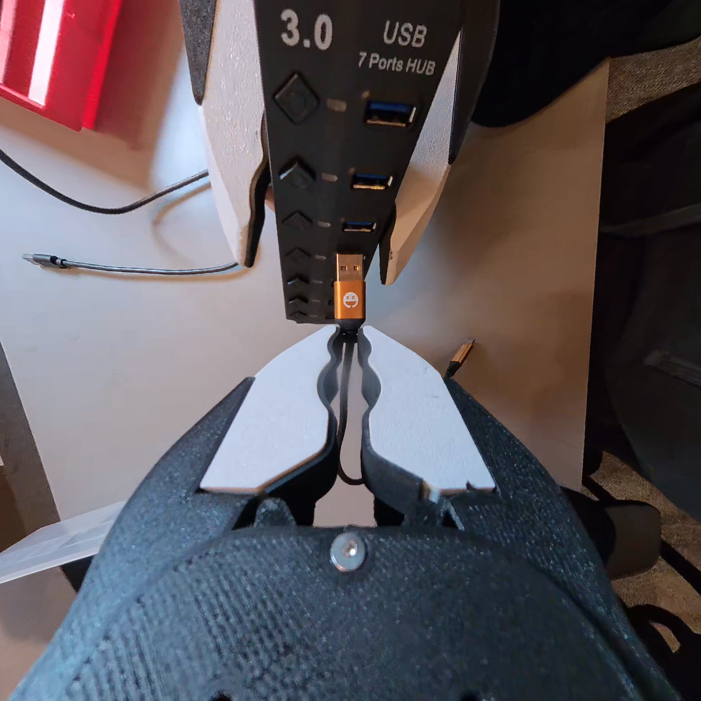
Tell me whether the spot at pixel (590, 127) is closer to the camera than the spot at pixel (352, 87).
No
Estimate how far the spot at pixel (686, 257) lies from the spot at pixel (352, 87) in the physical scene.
Around 247 millimetres.
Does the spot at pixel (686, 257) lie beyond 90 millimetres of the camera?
Yes
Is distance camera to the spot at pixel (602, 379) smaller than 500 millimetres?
Yes
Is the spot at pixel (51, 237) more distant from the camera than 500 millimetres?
No
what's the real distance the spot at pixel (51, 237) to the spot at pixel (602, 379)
I get 512 millimetres.
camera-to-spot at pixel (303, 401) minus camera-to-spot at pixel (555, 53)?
-112 millimetres.
